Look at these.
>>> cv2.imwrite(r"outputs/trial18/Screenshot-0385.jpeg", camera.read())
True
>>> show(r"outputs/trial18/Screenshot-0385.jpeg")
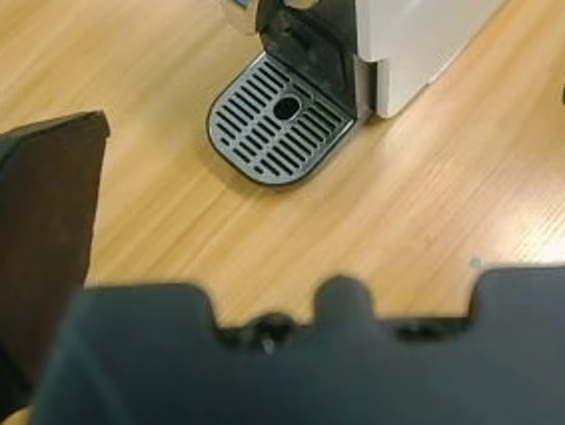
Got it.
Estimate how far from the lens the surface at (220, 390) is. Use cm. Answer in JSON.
{"value_cm": 5.2}

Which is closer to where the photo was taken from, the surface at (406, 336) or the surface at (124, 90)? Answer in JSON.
{"value": "surface at (406, 336)"}

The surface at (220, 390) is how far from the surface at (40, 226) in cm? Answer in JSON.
{"value_cm": 6.0}

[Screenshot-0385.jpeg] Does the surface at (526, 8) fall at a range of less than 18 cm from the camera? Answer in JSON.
{"value": false}

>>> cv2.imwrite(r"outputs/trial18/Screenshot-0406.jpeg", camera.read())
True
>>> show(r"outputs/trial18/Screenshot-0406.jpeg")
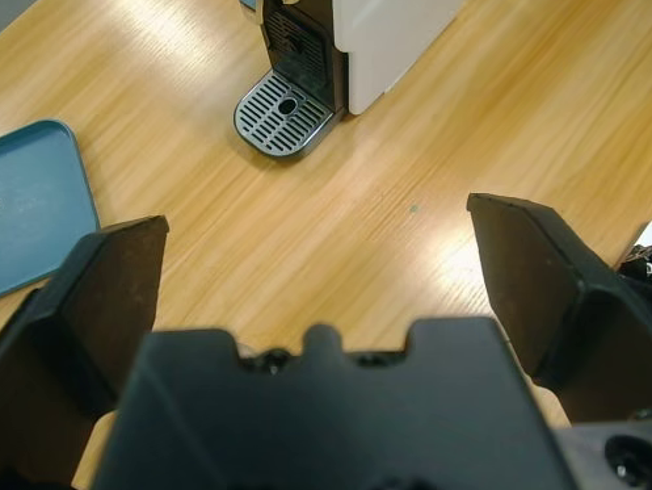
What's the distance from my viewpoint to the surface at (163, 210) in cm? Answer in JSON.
{"value_cm": 38.6}

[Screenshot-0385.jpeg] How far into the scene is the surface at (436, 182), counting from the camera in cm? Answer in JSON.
{"value_cm": 38.9}

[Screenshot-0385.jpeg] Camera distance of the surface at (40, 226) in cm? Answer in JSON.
{"value_cm": 10.0}

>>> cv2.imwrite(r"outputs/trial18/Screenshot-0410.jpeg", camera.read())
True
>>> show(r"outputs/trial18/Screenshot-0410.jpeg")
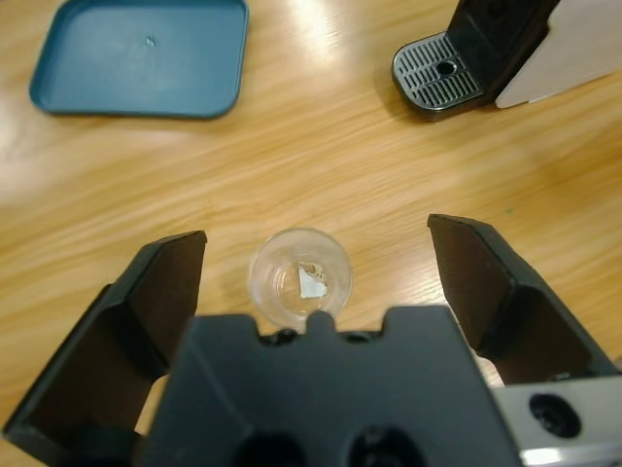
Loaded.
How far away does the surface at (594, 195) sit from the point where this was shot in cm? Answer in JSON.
{"value_cm": 29.4}

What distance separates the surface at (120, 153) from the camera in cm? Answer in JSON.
{"value_cm": 30.5}

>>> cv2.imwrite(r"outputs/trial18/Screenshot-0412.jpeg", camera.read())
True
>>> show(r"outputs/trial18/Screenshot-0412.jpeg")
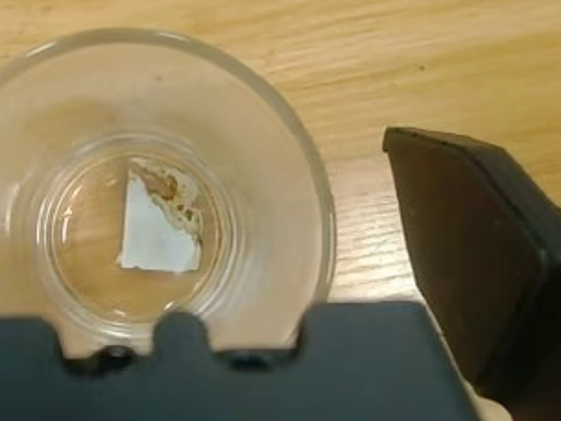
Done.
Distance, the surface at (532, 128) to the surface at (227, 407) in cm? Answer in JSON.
{"value_cm": 18.3}

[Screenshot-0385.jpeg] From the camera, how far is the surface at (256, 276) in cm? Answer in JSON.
{"value_cm": 39.0}

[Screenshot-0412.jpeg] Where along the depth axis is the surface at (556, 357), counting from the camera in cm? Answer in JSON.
{"value_cm": 8.6}

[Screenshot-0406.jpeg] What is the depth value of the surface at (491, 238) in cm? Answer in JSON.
{"value_cm": 11.0}

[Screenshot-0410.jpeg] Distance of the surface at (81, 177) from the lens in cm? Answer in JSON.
{"value_cm": 30.0}

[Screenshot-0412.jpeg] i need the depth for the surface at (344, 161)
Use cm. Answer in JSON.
{"value_cm": 18.7}

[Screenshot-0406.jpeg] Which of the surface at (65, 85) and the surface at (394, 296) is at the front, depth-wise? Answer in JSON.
{"value": "surface at (394, 296)"}

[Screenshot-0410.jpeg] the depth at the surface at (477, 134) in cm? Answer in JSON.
{"value_cm": 30.8}

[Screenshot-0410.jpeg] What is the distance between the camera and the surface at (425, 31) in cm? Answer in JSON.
{"value_cm": 33.5}

